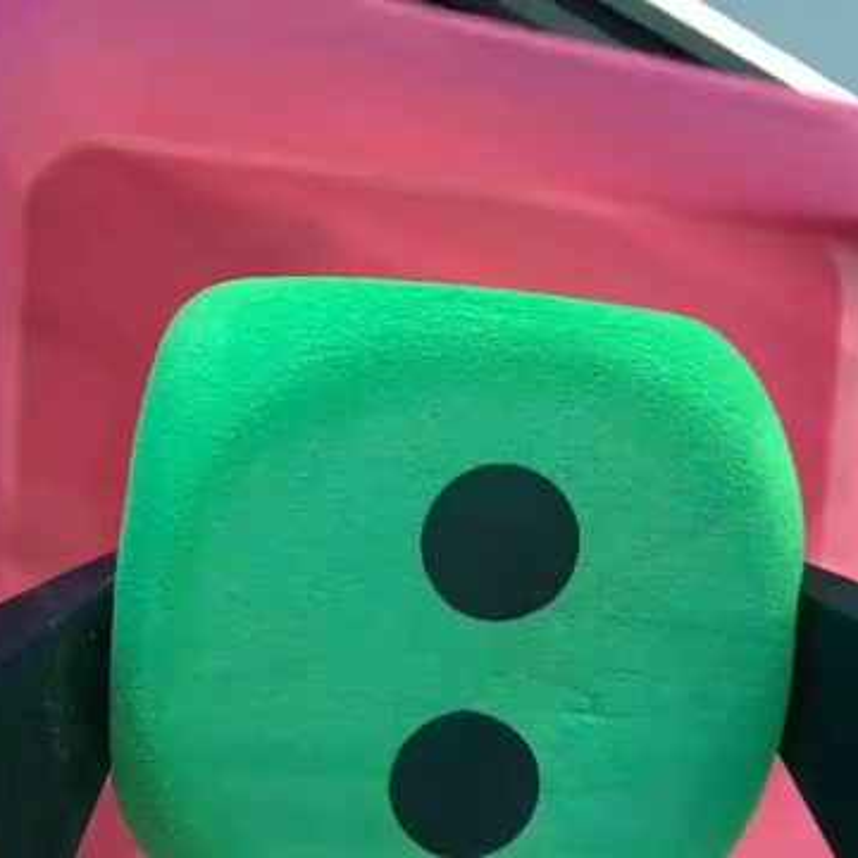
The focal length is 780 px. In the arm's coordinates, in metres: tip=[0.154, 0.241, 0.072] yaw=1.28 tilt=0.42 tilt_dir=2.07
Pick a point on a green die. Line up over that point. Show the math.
Green die: pixel (456, 585)
Going straight down, the gripper lands at: (442, 570)
Gap right in the picture ~ -0.009 m
Gap up in the picture ~ 0.005 m
Picture right, in the arm's axes = (cos(yaw), sin(yaw)) = (cos(1.28), sin(1.28)) = (0.287, 0.958)
Picture up, in the arm's axes = (-sin(yaw), cos(yaw)) = (-0.958, 0.287)
Move = gap right * picture right + gap up * picture up = -0.009 * (0.287, 0.958) + 0.005 * (-0.958, 0.287) = (-0.007, -0.007) m
Target = tip + move = (0.154, 0.241) + (-0.007, -0.007) = (0.147, 0.234) m
Distance to move = sqrt((-0.007)**2 + (-0.007)**2) = 0.010 m
Lined up to begin with (within 0.02 m)? 0.010 < 0.02, so yes
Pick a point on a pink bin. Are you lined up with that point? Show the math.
Pink bin: pixel (151, 151)
Going straight down, the gripper lands at: (442, 570)
Gap right in the picture ~ -0.036 m
Gap up in the picture ~ 0.080 m
Picture right, in the arm's axes = (cos(yaw), sin(yaw)) = (cos(1.28), sin(1.28)) = (0.287, 0.958)
Picture up, in the arm's axes = (-sin(yaw), cos(yaw)) = (-0.958, 0.287)
Move = gap right * picture right + gap up * picture up = -0.036 * (0.287, 0.958) + 0.080 * (-0.958, 0.287) = (-0.087, -0.012) m
Target = tip + move = (0.154, 0.241) + (-0.087, -0.012) = (0.067, 0.229) m
Distance to move = sqrt((-0.087)**2 + (-0.012)**2) = 0.088 m
Lined up (within 0.02 m)? 0.088 >= 0.02, so no
